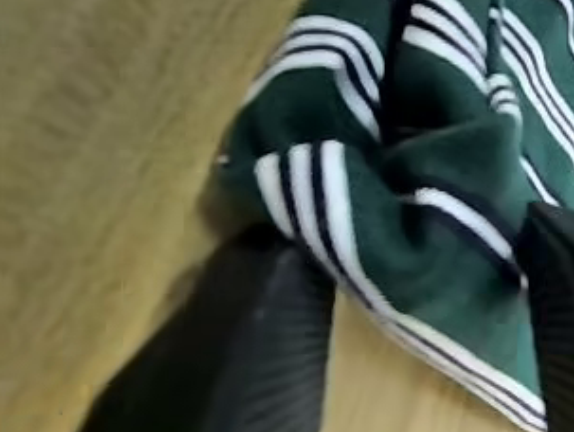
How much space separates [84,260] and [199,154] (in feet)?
0.067

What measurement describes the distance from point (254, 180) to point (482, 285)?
0.127 feet

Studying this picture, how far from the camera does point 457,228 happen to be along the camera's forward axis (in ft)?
0.265

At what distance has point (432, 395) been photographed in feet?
0.430

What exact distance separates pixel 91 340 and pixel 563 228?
0.065 m

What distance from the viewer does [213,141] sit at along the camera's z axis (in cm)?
8.5

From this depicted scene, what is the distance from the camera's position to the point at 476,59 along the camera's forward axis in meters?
0.094

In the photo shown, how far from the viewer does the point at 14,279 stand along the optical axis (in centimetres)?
7.6

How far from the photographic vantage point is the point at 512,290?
90mm

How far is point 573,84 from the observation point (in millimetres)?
138

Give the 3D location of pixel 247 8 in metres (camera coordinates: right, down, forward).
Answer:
(-0.006, -0.033, 0.090)

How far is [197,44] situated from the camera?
0.086m

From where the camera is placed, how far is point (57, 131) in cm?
7.8

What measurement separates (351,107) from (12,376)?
0.187 feet

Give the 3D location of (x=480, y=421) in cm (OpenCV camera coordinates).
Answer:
(4.8, 5.1, 14.3)

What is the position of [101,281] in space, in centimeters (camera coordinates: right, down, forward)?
(-2.4, 0.8, 8.1)

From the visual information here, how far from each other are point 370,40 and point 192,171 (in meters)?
0.036
